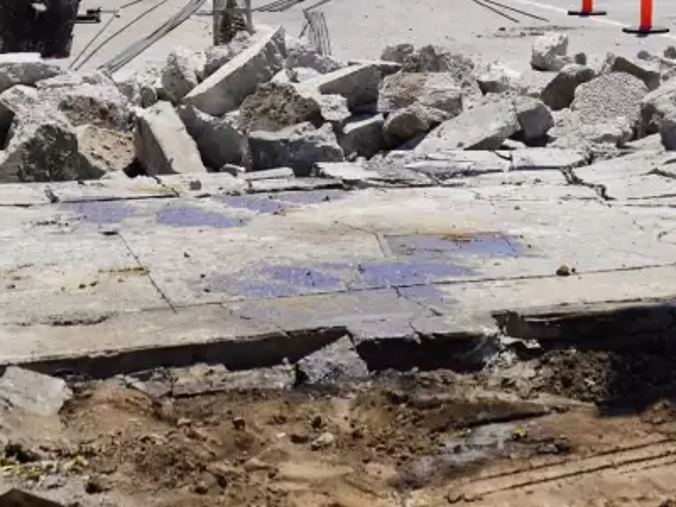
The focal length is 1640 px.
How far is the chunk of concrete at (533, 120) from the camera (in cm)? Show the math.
Edge pixels: (533, 96), (533, 145)
Actual span ≈ 28.6 cm
Span in pixels = 145 - 96 = 49 px
Distance = focal length * actual span / span in pixels = 1640 * 28.6 / 49 = 957.2 cm
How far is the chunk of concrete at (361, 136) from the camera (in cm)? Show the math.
Edge pixels: (337, 138), (385, 139)
Actual span ≈ 27.9 cm
Span in pixels = sqrt((385 - 337)^2 + (139 - 138)^2) = 48 px
Distance = focal length * actual span / span in pixels = 1640 * 27.9 / 48 = 953.2 cm
